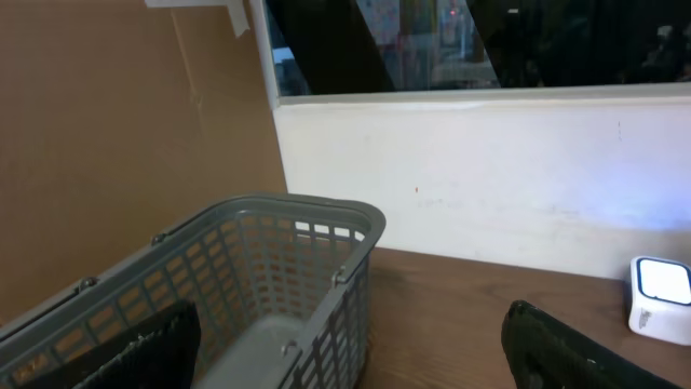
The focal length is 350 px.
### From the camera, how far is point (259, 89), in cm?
It's 78.9 cm away.

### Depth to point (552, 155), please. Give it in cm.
It's 65.9 cm away.

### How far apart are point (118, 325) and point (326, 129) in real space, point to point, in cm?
approx 55.3 cm

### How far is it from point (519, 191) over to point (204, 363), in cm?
Best guess: 65.4 cm.

